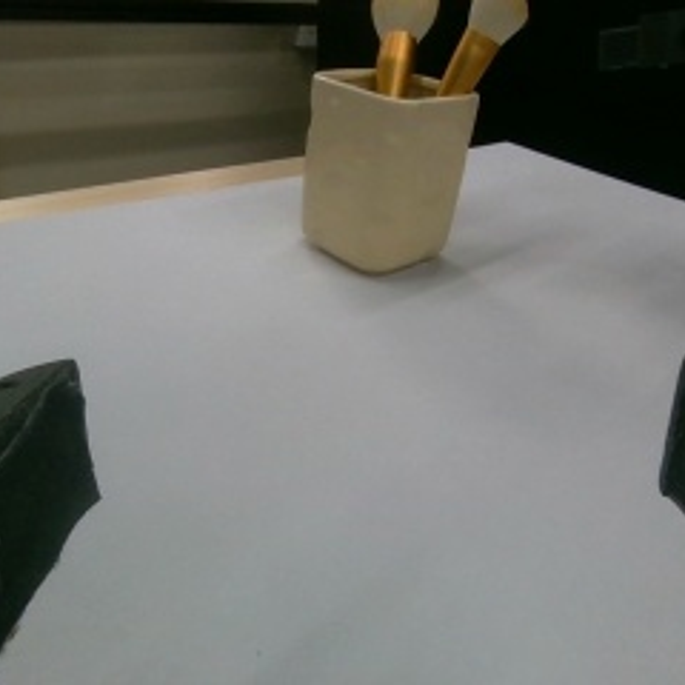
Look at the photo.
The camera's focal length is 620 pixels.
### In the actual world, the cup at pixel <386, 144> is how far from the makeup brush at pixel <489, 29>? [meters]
Approximately 0.089 m.

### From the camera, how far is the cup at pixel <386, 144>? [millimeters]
Close to 342 mm.

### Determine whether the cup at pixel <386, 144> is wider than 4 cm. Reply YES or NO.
YES

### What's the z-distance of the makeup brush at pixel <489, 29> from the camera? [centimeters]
I'd estimate 34.7 cm.

